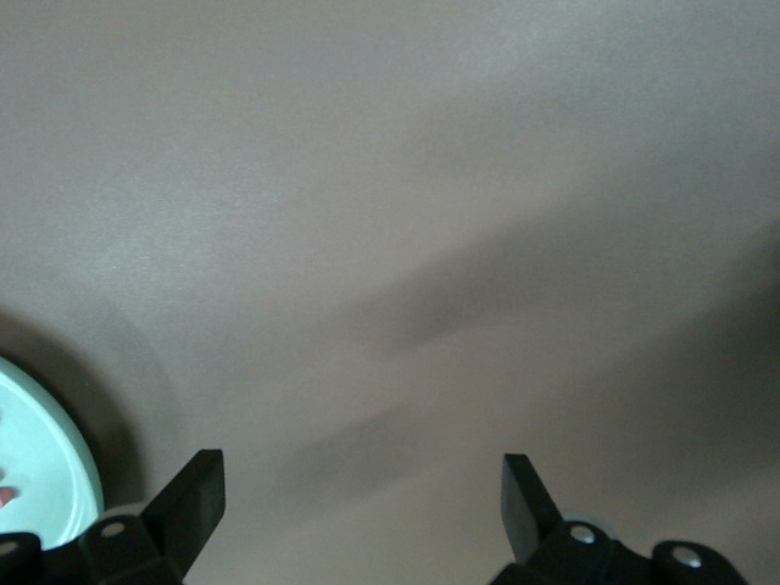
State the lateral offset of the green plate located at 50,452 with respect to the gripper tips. 17.3 centimetres to the left.
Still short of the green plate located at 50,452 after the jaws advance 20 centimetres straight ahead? no
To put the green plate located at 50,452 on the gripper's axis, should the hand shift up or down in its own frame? Down.
